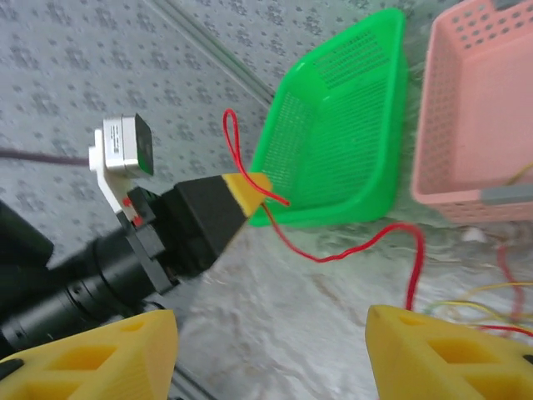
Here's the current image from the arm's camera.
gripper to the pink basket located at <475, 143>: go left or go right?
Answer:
Right.
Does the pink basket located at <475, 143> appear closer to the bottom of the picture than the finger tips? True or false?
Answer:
False.
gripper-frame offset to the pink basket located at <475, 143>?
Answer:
Right: 259 millimetres, then down: 36 millimetres, then forward: 324 millimetres.
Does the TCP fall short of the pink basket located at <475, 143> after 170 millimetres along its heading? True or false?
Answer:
True.
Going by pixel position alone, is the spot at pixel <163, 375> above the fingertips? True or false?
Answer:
False.
